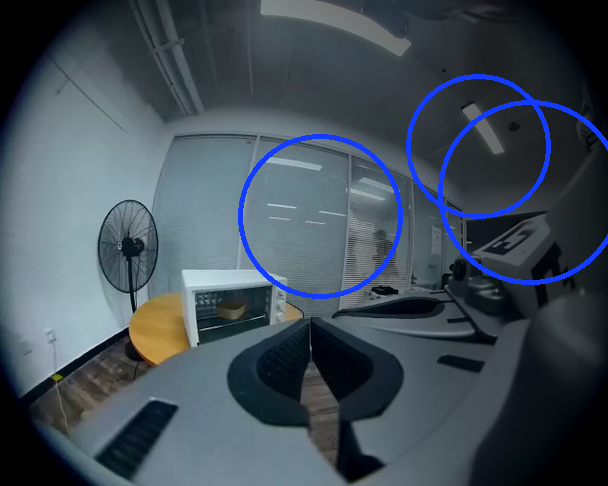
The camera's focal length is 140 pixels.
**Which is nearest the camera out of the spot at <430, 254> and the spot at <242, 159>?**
The spot at <242, 159>

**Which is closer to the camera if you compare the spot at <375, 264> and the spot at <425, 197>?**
The spot at <375, 264>

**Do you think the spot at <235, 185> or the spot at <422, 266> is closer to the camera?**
The spot at <235, 185>

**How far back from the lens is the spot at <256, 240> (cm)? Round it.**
133 cm

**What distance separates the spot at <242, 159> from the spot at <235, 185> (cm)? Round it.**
30 cm

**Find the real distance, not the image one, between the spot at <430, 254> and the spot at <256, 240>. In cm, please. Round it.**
252 cm

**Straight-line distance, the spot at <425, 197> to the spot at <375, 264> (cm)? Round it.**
149 cm

